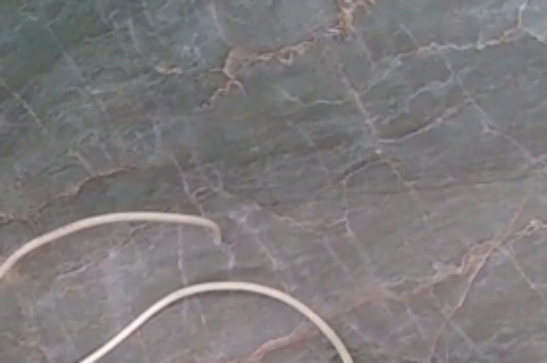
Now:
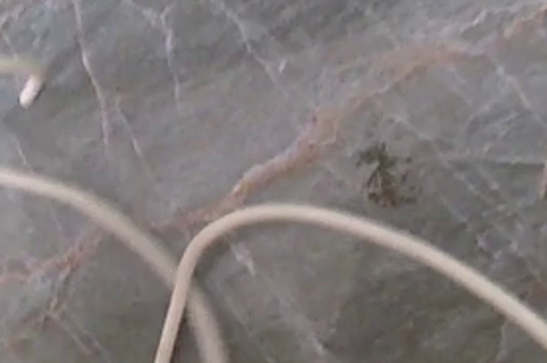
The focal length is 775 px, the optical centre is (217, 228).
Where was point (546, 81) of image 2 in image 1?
[431, 320]
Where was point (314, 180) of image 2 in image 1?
[302, 353]
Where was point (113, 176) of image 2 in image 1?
[185, 332]
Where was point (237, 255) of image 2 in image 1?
out of view
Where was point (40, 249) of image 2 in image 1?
out of view
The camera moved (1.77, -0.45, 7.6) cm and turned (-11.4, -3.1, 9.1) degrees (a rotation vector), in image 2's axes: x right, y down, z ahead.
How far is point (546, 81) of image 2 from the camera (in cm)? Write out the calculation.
In image 1: (431, 320)
Lens distortion: small
Without the rotation = (431, 320) rotated by (11.4, 3.1, -9.1) degrees = (477, 127)
Parallax in x = 477 − 546 = -69 px
Pixels from centre = 477 − 217 = 260 px
Depth = (focal length × move right − pixels from centre × move ahead) ÷ parallax = (775 × 1.77 − 260 × 7.6) ÷ (-69) = (1371.75 − 1976) ÷ (-69) = -604.25 ÷ (-69) = 8.8 cm
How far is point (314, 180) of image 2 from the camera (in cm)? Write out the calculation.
In image 1: (302, 353)
Lens distortion: small
Without the rotation = (302, 353) rotated by (11.4, 3.1, -9.1) degrees = (350, 180)
Parallax in x = 350 − 314 = 36 px
Pixels from centre = 350 − 217 = 133 px
Depth = (focal length × move right − pixels from centre × move ahead) ÷ parallax = (775 × 1.77 − 133 × 7.6) ÷ 36 = (1371.75 − 1010.8) ÷ 36 = 360.95 ÷ 36 = 10.0 cm
